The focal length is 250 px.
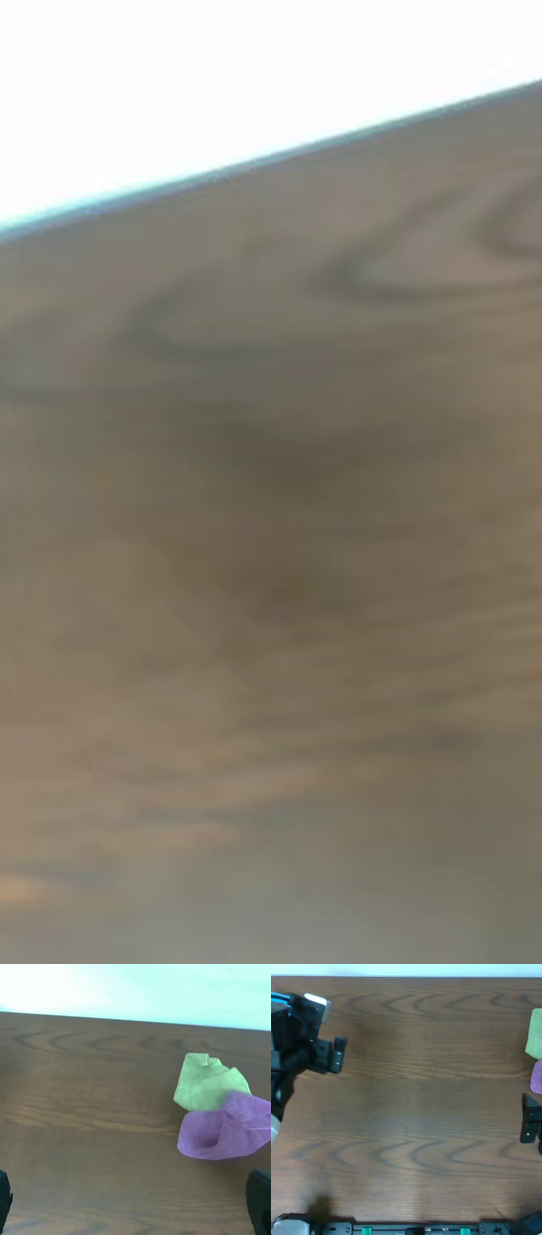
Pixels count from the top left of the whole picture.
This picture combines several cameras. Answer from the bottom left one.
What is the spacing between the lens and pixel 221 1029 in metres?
0.71

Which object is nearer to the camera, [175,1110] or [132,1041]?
[175,1110]

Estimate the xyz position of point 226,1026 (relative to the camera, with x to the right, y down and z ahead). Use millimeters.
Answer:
(264, -213, 716)

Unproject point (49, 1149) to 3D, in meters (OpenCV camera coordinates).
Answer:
(-0.174, 0.101, 0.486)

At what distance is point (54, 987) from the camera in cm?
63.9

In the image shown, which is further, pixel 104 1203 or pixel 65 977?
pixel 65 977

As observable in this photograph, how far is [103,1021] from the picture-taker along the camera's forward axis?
690 millimetres

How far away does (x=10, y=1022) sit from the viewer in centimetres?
66.0

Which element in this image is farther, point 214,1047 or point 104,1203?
point 214,1047

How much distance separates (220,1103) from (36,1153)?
39.9 centimetres

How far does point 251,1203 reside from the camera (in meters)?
0.09

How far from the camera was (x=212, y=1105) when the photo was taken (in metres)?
0.54

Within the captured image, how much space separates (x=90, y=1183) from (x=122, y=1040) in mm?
375

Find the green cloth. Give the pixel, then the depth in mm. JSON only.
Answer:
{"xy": [209, 1083], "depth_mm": 559}

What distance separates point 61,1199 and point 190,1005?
56.8cm

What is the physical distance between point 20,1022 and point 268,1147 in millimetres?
693

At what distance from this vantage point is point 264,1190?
0.280 feet

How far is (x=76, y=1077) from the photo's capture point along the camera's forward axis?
0.58 meters
